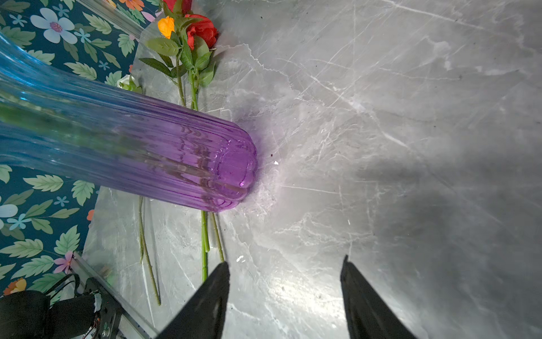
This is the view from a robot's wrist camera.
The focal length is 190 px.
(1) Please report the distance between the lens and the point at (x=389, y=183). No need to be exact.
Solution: The depth is 155 millimetres.
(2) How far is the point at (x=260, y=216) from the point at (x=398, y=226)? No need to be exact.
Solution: That's roughly 137 millimetres.
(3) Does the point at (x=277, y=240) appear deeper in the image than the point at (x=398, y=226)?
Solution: yes
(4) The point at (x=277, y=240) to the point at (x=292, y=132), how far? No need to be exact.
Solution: ~113 millimetres
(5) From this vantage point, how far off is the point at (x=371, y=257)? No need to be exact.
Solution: About 151 millimetres.
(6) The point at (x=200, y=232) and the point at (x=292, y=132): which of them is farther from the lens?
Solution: The point at (x=200, y=232) is the farther one.
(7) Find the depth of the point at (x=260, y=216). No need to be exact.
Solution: Approximately 220 millimetres.
